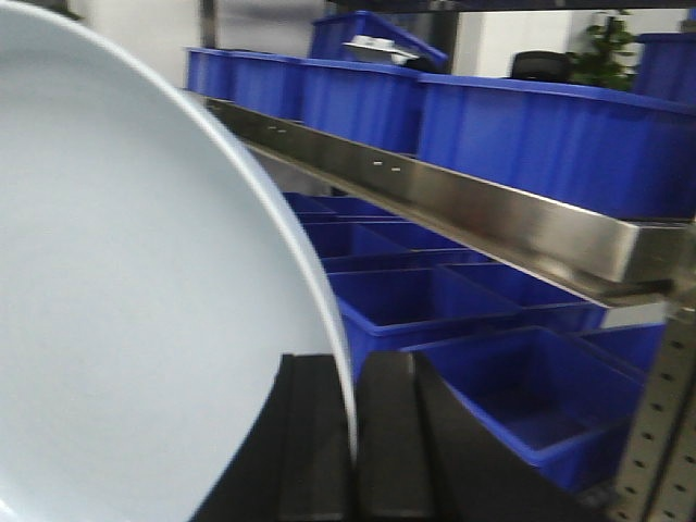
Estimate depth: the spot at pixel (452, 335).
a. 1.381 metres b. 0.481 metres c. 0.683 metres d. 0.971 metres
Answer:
a
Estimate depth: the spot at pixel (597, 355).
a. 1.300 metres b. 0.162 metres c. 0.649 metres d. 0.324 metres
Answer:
a
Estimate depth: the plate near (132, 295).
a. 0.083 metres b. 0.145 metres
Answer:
b
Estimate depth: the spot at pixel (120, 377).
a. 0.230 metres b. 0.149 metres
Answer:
b
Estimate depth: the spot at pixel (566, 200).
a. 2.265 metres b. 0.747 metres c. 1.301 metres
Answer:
b
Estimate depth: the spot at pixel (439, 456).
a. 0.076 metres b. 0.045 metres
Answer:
a
